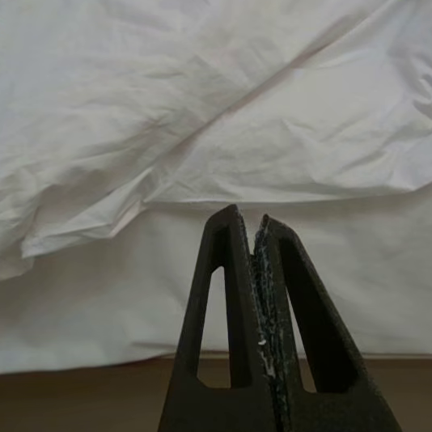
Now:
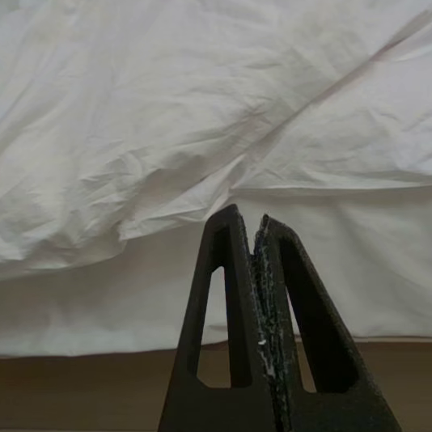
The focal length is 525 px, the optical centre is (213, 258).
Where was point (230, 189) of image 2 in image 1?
[143, 203]
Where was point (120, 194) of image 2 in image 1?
[16, 210]
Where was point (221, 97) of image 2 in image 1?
[120, 108]
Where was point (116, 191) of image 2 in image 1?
[11, 207]
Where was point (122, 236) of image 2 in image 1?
[25, 253]
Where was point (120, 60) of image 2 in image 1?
[21, 69]
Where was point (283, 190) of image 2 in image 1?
[197, 203]
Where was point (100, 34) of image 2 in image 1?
[4, 42]
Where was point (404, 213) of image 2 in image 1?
[328, 227]
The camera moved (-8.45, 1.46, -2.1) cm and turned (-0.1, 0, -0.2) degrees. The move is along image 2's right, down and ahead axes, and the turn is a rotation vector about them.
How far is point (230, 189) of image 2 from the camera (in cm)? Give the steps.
Same point in image 1: (143, 203)
Lens distortion: small
Without the rotation = (143, 203) rotated by (0.1, 0, 0.2) degrees = (143, 202)
Disparity in x = 143 - 230 = -87 px
Pixels from centre = 143 - 213 = -70 px
Depth = (focal length * move right - pixels from centre * move ahead) / disparity = (525 * (-8.45) - (-70) * (-2.1)) / (-87) = (-4436.25 - 147) / (-87) = -4583.25 / (-87) = 52.7 cm
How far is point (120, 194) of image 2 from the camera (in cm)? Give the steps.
Same point in image 1: (16, 210)
Lens distortion: small
Without the rotation = (16, 210) rotated by (0.1, 0, 0.2) degrees = (16, 208)
Disparity in x = 16 - 120 = -104 px
Pixels from centre = 16 - 213 = -197 px
Depth = (focal length * move right - pixels from centre * move ahead) / disparity = (525 * (-8.45) - (-197) * (-2.1)) / (-104) = (-4436.25 - 413.7) / (-104) = -4849.95 / (-104) = 46.6 cm
